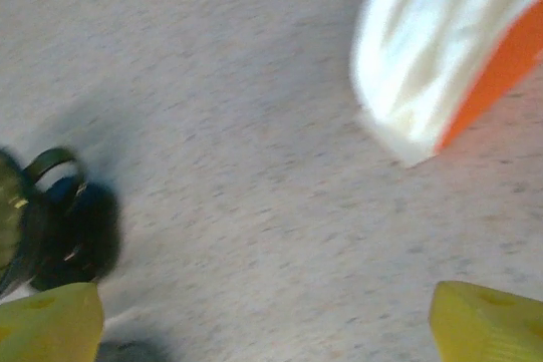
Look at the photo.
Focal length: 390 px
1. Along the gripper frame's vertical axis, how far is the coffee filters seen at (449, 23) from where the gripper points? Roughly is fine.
5 centimetres up
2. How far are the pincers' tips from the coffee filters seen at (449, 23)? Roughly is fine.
about 14 centimetres
